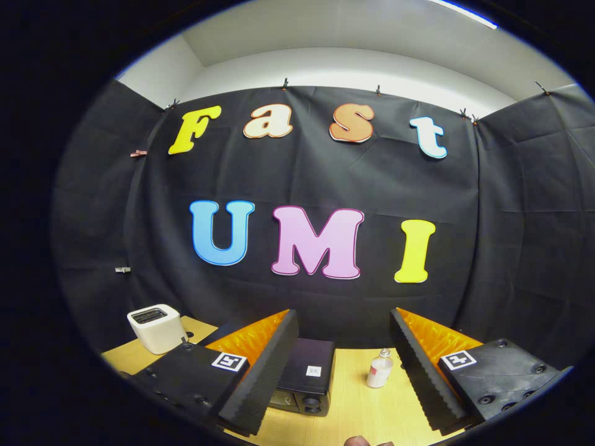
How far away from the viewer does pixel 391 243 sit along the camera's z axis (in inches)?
29.08

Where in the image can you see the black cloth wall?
(529, 248)

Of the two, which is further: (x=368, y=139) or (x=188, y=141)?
(x=188, y=141)

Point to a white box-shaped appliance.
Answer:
[157, 328]

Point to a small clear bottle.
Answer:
(380, 368)

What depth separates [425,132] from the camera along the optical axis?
2.443 ft

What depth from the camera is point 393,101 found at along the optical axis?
30.57 inches

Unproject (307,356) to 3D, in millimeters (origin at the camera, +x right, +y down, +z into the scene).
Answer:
(1, 354, 377)

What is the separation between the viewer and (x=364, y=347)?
72.1 centimetres

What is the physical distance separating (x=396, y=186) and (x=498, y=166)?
552 mm

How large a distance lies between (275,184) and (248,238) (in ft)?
0.89

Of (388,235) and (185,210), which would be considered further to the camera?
(185,210)

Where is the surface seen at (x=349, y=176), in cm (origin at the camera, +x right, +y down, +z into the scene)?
(20.2, -21.9, 78.2)

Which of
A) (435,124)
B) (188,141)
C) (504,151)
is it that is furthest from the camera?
(188,141)

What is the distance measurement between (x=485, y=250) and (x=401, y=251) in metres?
0.43

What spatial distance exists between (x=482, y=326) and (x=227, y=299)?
46.41 inches

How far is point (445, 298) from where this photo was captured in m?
0.69

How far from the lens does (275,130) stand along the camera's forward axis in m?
0.84

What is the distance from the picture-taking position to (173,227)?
871 millimetres

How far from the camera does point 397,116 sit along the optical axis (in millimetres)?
768

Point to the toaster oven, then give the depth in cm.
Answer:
(306,381), 27.9 cm
